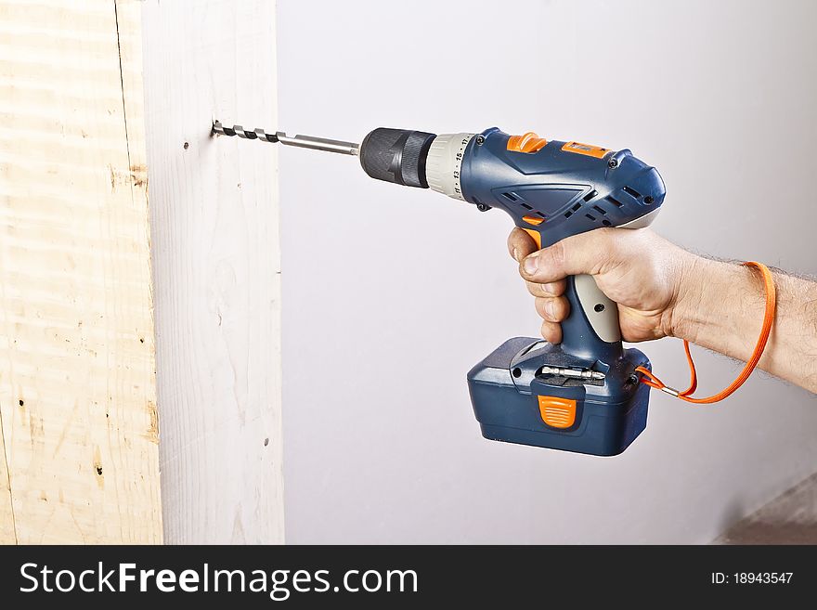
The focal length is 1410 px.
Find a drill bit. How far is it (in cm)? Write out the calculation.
Position in the image: (290, 139)
Opposite edges: (213, 128), (358, 150)
Size in the image = √((358 - 213)² + (150 - 128)²) = 147 px
Real size ≈ 8.7 cm
Depth = focal length · real size / size in the image = 1410 · 8.7 / 147 = 83.4 cm
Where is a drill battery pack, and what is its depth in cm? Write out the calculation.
Position in the image: (559, 398)
Opposite edges: (468, 385), (646, 409)
Size in the image = √((646 - 468)² + (409 - 385)²) = 180 px
Real size ≈ 11.8 cm
Depth = focal length · real size / size in the image = 1410 · 11.8 / 180 = 92.4 cm
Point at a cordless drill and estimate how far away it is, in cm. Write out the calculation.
Position in the image: (548, 212)
Opposite edges: (462, 134), (622, 449)
Size in the image = √((622 - 462)² + (449 - 134)²) = 353 px
Real size ≈ 22.1 cm
Depth = focal length · real size / size in the image = 1410 · 22.1 / 353 = 88.3 cm
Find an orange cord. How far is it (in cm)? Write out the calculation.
Position in the image: (749, 365)
Opposite edges: (675, 396), (775, 300)
Size in the image = √((775 - 675)² + (396 - 300)²) = 139 px
Real size ≈ 9.0 cm
Depth = focal length · real size / size in the image = 1410 · 9.0 / 139 = 91.3 cm
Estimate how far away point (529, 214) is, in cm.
87.8
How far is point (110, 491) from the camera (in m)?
0.811
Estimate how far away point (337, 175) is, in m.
1.162
